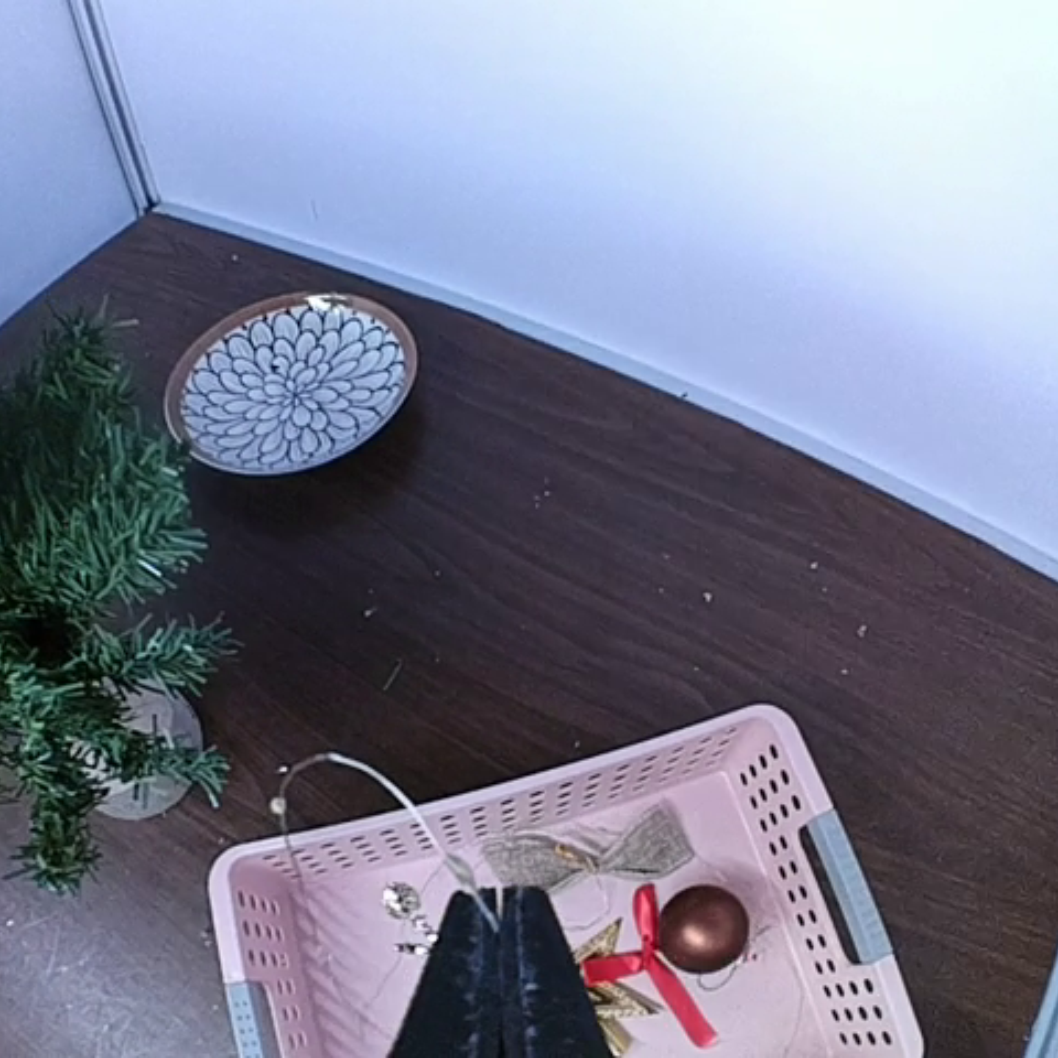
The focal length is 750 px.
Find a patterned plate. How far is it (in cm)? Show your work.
Position in the image: (294, 375)
Edges: (168, 418), (414, 348)
Span in the image = √((414 − 168)² + (418 − 348)²) = 256 px
True span ≈ 20.5 cm
Distance from the camera = focal length × true span ÷ span in the image = 750 × 20.5 ÷ 256 = 60.1 cm
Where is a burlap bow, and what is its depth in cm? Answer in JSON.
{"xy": [653, 849], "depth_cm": 38.5}
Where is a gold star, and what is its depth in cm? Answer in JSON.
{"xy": [633, 1003], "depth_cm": 33.4}
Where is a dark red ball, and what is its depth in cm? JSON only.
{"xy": [702, 920], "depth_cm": 32.3}
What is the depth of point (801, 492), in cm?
53.3
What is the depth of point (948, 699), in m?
0.429
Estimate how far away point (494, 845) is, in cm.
38.7
